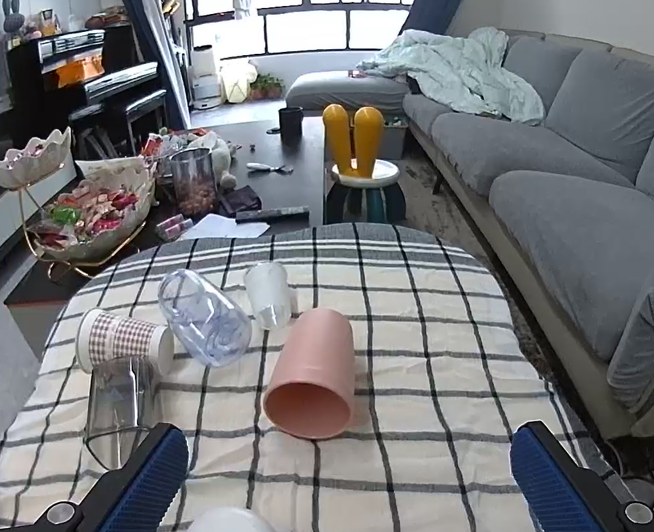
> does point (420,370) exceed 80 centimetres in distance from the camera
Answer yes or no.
No
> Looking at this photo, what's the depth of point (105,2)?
264 centimetres
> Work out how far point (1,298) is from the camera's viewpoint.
141 centimetres
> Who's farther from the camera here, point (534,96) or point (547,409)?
Point (534,96)
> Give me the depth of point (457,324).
44 centimetres
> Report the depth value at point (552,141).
143 centimetres
